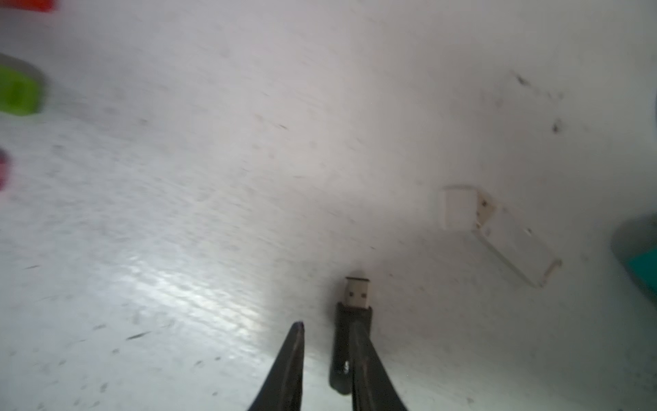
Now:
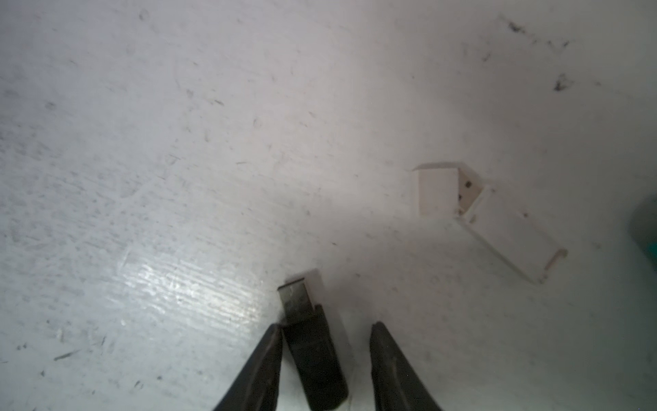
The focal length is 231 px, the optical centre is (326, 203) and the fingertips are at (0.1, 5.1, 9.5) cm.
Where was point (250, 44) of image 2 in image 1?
[311, 81]
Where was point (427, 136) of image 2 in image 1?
[450, 163]
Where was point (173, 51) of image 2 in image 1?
[248, 84]
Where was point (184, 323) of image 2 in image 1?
[242, 311]
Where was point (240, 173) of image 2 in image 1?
[297, 186]
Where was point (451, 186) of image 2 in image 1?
[471, 205]
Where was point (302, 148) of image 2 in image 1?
[350, 168]
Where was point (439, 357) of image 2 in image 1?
[456, 347]
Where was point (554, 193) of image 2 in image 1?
[552, 214]
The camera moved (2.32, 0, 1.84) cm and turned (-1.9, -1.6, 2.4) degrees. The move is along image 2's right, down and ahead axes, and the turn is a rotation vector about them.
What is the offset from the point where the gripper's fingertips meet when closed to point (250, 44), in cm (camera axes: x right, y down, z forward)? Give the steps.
Match in image 1: (311, 81)
Lens distortion: small
Corrected for the turn = (311, 81) rotated by (1.9, 1.6, -2.4) degrees = (312, 72)
Disparity in x = 312 - 250 = 62 px
Pixels from centre = 312 - 326 = -14 px
Depth = (focal length × move right - pixels from centre × move ahead) / disparity = (231 × 2.32 - (-14) × 1.84) / 62 = (535.92 - (-25.76)) / 62 = 561.68 / 62 = 9.1 cm
Right of the camera ≈ -3.0 cm
Down from the camera ≈ -5.8 cm
Offset = (right, down, depth) - fingertips = (-3.0, -5.8, 9.1) - (0.1, 5.1, 9.5) = (-3.1, -10.9, -0.4) cm
Is that point where the fingertips would close? no
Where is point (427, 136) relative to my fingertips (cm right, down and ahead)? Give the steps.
Match in image 1: (450, 163)
Lens distortion: small
Corrected for the turn = (450, 163) rotated by (1.9, 1.6, -2.4) degrees = (457, 149)
Disparity in x = 457 - 427 = 30 px
Pixels from centre = 457 - 326 = 131 px
Depth = (focal length × move right - pixels from centre × move ahead) / disparity = (231 × 2.32 - 131 × 1.84) / 30 = (535.92 - 241.04) / 30 = 294.88 / 30 = 9.8 cm
Right of the camera ≈ 4.3 cm
Down from the camera ≈ -2.6 cm
Offset = (right, down, depth) - fingertips = (4.3, -2.6, 9.8) - (0.1, 5.1, 9.5) = (4.2, -7.7, 0.3) cm
Is that point where the fingertips would close? no
